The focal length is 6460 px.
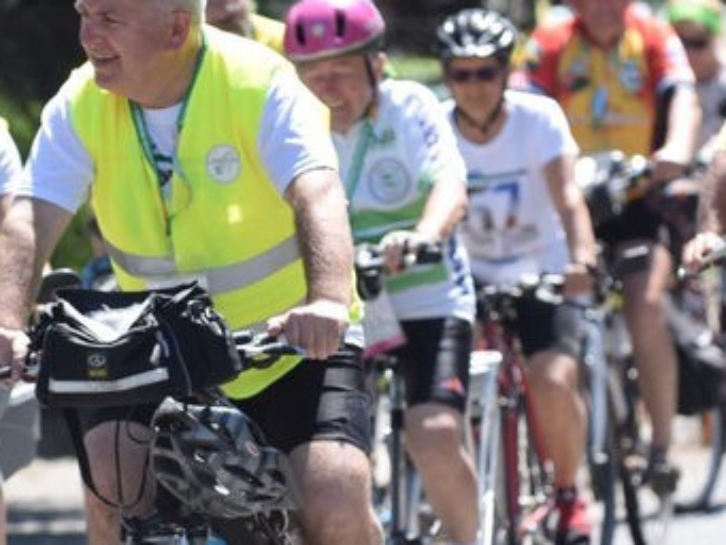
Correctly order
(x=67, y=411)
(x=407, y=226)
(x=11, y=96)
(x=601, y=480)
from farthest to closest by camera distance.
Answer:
(x=11, y=96) > (x=601, y=480) > (x=407, y=226) > (x=67, y=411)

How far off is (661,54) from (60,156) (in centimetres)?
1130

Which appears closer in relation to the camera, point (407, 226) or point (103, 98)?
point (103, 98)

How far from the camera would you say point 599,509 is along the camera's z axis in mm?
22874

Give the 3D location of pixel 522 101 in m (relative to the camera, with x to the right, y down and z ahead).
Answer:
(0.50, -0.54, 20.22)

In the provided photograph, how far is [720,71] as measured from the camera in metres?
26.5

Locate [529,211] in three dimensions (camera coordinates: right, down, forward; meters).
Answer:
(0.53, -0.19, 20.44)

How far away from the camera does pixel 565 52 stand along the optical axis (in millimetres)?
23960

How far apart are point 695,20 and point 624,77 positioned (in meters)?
2.20

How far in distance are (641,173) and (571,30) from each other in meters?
1.08

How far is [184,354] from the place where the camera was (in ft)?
38.4

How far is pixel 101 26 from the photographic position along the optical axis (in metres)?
12.5

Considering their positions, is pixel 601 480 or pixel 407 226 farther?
pixel 601 480

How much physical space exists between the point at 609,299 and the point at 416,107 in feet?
22.5

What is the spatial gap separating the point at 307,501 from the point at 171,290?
858 mm

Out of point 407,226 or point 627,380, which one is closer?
point 407,226

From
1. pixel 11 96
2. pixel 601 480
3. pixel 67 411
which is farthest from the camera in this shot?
pixel 11 96

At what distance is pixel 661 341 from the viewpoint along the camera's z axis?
24.3m

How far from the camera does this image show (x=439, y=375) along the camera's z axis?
17.3m

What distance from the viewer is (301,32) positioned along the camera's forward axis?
17.2 metres

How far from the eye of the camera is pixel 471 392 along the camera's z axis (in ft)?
59.7

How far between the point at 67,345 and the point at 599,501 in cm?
1117

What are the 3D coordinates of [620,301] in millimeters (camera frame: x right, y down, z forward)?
(972, 108, 24362)
